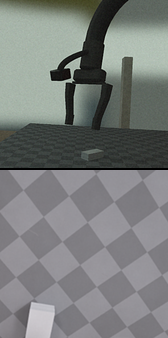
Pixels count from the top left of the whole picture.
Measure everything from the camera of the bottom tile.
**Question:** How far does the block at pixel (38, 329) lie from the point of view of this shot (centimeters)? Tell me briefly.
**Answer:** Seen from the camera, the block at pixel (38, 329) lies at a depth of 19.0 cm.

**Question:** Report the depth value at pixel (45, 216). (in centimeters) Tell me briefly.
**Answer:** The estimated depth of pixel (45, 216) from the camera is 18.6 cm.

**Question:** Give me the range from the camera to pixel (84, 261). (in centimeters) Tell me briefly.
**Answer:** Pixel (84, 261) is at a depth of 20.2 cm.

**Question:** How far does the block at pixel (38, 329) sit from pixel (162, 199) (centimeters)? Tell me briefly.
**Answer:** The Euclidean distance from pixel (162, 199) to the block at pixel (38, 329) measures 18.1 cm.

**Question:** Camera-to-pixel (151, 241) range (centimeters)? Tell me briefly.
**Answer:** The distance from the camera to pixel (151, 241) is 21.1 cm.

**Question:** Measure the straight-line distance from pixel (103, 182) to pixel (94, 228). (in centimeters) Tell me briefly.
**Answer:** Pixel (103, 182) and pixel (94, 228) are 4.4 cm apart.

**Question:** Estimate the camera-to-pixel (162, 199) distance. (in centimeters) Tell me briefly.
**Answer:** From the viewpoint of this photo, pixel (162, 199) is 20.5 cm away.

